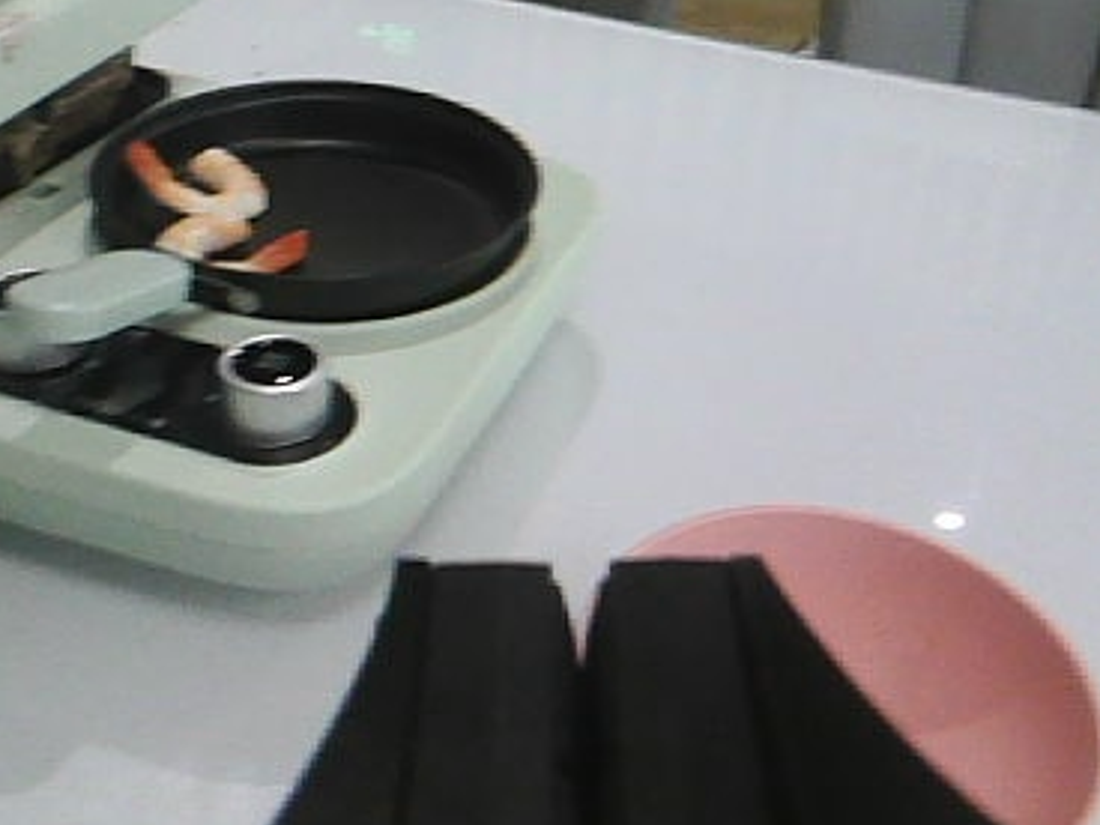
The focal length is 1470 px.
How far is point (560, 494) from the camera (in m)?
0.52
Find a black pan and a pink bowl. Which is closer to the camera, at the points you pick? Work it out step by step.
Black pan: pixel (413, 189), depth ≈ 59.0 cm
Pink bowl: pixel (969, 674), depth ≈ 39.9 cm
Compare the depths: 39.9 < 59.0
Closer to the camera: pink bowl
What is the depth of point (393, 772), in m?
0.08
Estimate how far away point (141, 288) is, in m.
0.43
